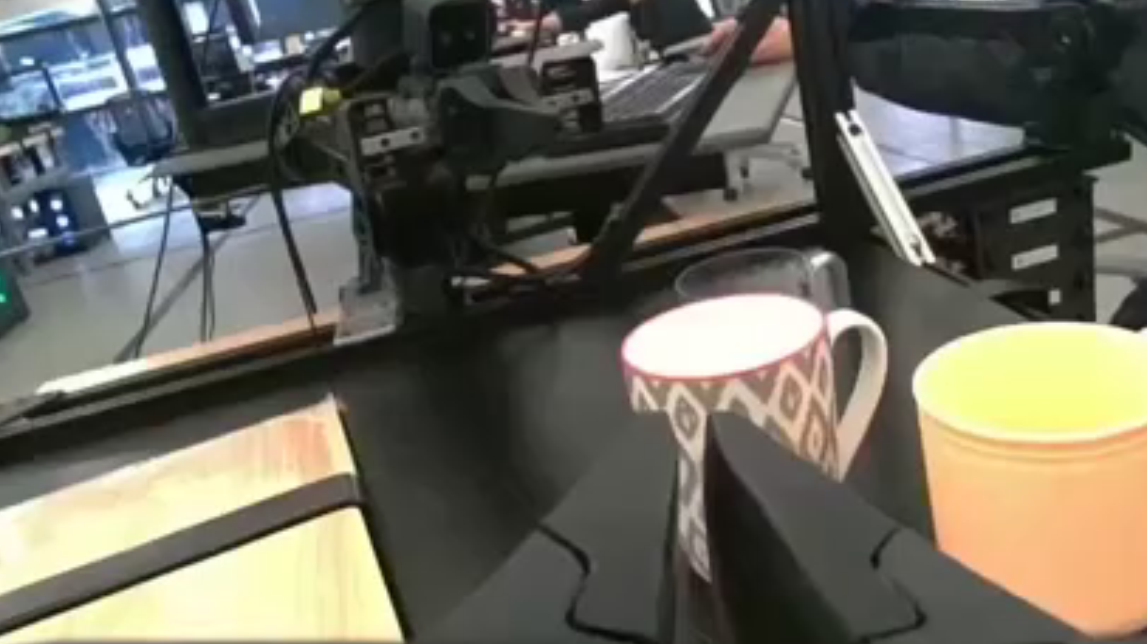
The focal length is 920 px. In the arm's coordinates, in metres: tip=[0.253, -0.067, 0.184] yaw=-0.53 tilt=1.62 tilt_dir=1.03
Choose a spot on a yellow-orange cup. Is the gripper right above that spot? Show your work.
Yellow-orange cup: at (1055, 399)
Going straight down, the gripper lands: below the image
Error right in the image ≈ 0.140 m
Error up in the image ≈ 0.224 m
Image right, in the arm's axes = (cos(yaw), sin(yaw)) = (cos(-0.53), sin(-0.53)) = (0.863, -0.506)
Image up, in the arm's axes = (-sin(yaw), cos(yaw)) = (0.506, 0.863)
Move = error right * image right + error up * image up = 0.140 * (0.863, -0.506) + 0.224 * (0.506, 0.863) = (0.234, 0.122) m
New position = tip + move = (0.253, -0.067) + (0.234, 0.122) = (0.487, 0.055) m
Distance to move = sqrt(0.234^2 + 0.122^2) = 0.264 m
Lined up (within 0.02 m)? 0.264 >= 0.02, so no
